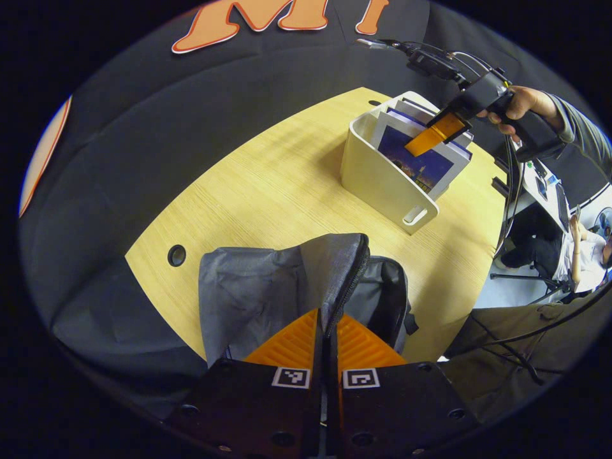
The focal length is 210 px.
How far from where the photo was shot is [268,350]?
84mm

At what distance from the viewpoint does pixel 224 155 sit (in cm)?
51.3

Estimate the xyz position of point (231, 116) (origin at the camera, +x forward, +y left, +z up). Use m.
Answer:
(0.414, 0.191, 0.317)

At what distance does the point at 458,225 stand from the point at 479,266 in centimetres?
14.7

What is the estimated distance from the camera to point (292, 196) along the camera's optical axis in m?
0.47

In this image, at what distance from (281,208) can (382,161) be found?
24.7 centimetres

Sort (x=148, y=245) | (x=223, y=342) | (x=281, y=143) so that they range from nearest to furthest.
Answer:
(x=223, y=342) < (x=148, y=245) < (x=281, y=143)

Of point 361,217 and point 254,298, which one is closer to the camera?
point 254,298

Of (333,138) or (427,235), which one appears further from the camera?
(333,138)

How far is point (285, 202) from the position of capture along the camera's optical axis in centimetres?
46.6

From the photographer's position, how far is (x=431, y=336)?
0.34 m

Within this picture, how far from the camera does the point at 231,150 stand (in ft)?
1.71

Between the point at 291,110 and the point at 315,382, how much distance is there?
719 mm

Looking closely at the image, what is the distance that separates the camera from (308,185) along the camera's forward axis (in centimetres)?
48.4

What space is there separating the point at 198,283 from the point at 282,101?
0.58 meters

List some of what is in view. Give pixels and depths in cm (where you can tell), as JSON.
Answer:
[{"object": "grey schoolbag", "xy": [260, 299], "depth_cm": 35.0}, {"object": "bookshelf", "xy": [381, 185], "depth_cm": 37.4}, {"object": "wooden table", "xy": [273, 191], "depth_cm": 47.7}, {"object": "chair", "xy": [565, 287]}]

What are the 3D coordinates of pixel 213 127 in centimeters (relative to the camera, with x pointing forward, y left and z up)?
(39.6, 22.7, 27.6)

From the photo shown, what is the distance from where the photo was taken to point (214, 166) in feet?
1.67
